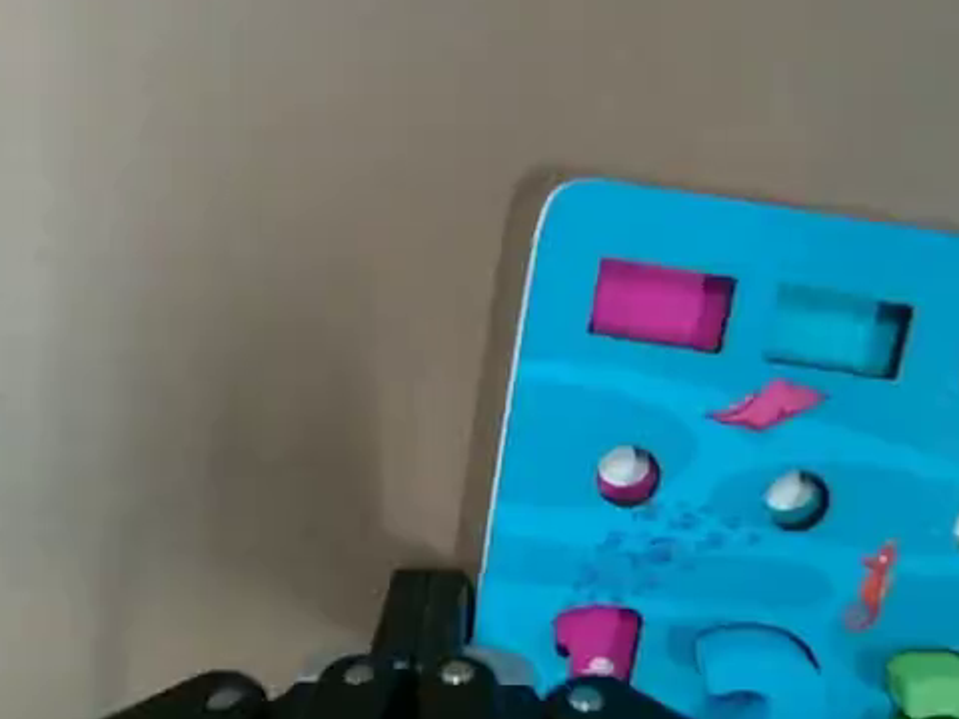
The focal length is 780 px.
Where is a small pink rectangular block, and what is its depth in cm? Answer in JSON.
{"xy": [654, 304], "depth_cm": 13.7}
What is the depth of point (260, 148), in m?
0.140
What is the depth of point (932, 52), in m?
0.132
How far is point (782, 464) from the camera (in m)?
0.139
